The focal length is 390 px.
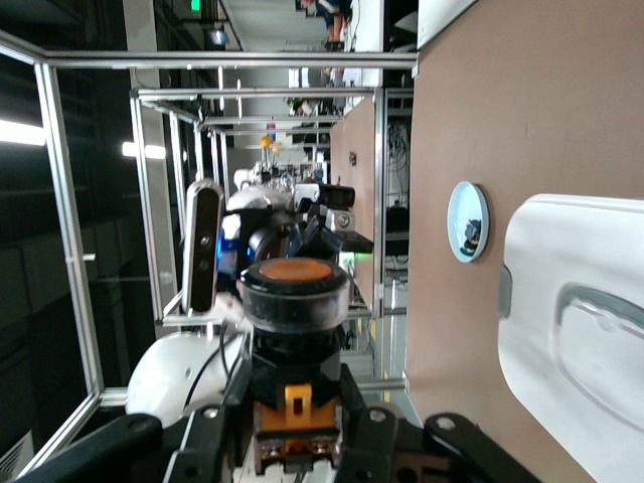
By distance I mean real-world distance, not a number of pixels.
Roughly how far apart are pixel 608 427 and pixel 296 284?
13.00 inches

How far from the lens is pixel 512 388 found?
0.437 metres

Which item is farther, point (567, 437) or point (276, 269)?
point (567, 437)

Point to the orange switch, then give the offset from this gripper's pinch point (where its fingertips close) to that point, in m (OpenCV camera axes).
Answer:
[293,331], offset (0.001, -0.033, -0.044)

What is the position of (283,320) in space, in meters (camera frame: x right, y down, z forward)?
(-0.013, 0.024, 0.119)

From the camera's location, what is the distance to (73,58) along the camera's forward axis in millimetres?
1165

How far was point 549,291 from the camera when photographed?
37.9 centimetres

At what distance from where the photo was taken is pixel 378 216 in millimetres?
1980

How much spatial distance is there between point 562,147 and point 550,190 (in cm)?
6.7

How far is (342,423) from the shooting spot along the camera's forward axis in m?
0.122

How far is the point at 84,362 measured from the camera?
1379 millimetres

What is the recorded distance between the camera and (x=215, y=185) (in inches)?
12.42

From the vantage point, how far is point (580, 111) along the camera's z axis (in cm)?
53.9

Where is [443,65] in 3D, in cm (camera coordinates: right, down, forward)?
(31.2, -46.6, 101.8)

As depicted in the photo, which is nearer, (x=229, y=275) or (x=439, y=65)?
(x=229, y=275)

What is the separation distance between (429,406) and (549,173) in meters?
0.883

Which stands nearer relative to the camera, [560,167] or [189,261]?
[189,261]

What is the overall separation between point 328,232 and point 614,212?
225 mm
